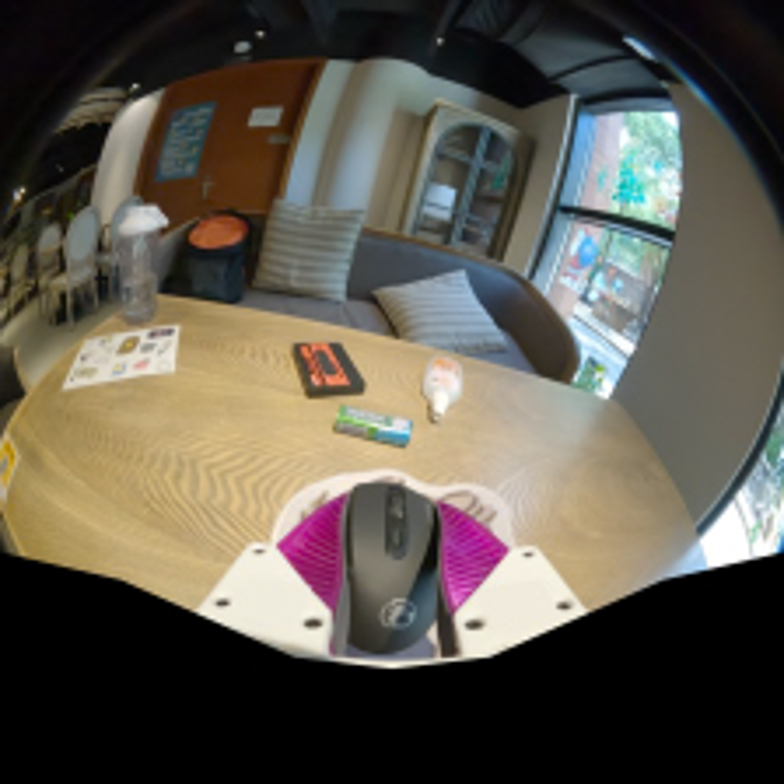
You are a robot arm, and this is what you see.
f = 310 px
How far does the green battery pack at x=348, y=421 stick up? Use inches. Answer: It's 1 inch tall.
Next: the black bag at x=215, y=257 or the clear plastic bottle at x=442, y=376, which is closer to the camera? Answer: The clear plastic bottle is the nearer one.
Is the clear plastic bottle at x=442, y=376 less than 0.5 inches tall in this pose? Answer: no
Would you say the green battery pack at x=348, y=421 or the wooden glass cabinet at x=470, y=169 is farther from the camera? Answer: The wooden glass cabinet, it's more distant.
